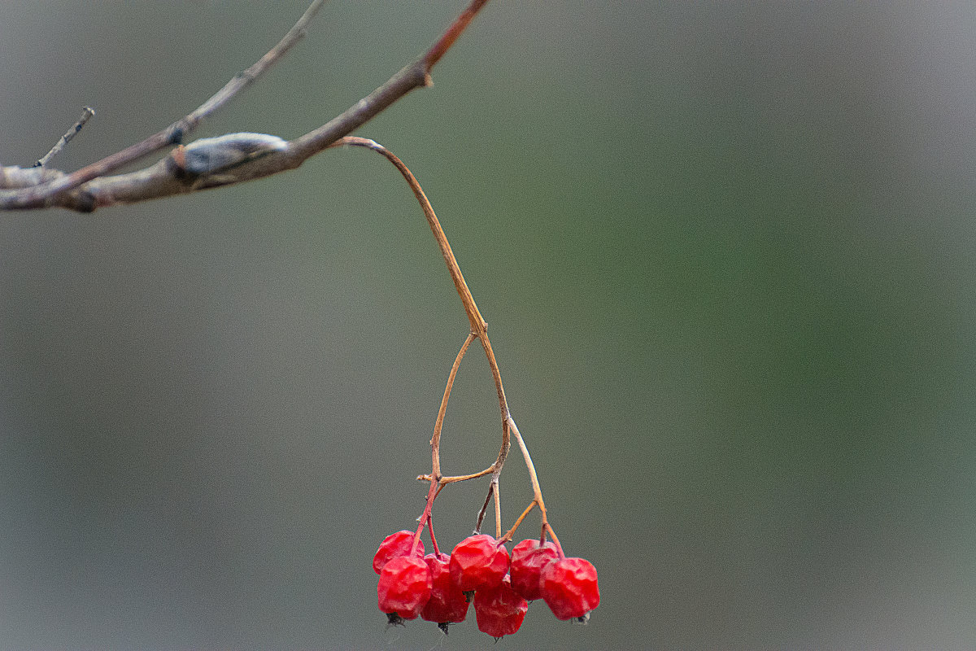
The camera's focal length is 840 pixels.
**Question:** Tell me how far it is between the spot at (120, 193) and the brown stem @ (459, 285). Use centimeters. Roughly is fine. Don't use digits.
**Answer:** Four centimetres

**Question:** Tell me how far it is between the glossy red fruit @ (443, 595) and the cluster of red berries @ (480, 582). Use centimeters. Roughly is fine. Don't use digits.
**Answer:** One centimetre

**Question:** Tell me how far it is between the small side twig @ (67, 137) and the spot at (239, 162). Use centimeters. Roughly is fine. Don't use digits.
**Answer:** Three centimetres

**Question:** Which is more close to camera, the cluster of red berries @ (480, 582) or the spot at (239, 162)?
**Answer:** The spot at (239, 162)

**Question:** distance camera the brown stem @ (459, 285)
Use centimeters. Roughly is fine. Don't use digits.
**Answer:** Twelve centimetres

